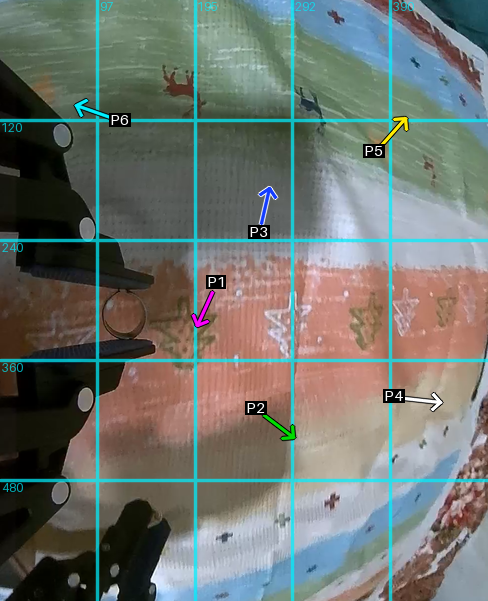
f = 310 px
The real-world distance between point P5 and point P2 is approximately 11.6 inches.
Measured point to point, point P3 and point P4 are 13.6 inches apart.
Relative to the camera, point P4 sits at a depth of 12.8 inches.
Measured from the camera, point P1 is 6.8 inches away.
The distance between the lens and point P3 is 6.9 inches.
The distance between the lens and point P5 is 8.7 inches.
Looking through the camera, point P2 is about 8.7 inches away.
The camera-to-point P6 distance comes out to 4.7 inches.
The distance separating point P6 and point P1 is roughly 5.5 inches.
